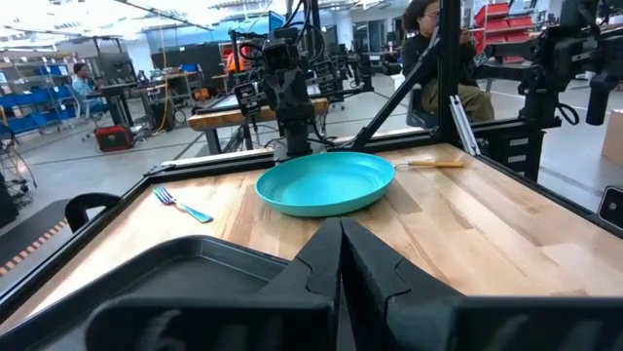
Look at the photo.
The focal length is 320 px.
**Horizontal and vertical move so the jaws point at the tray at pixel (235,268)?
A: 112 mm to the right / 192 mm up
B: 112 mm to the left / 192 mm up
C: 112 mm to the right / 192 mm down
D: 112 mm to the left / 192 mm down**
D

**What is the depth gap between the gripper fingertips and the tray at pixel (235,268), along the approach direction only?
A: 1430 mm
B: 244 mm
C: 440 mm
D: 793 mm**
B

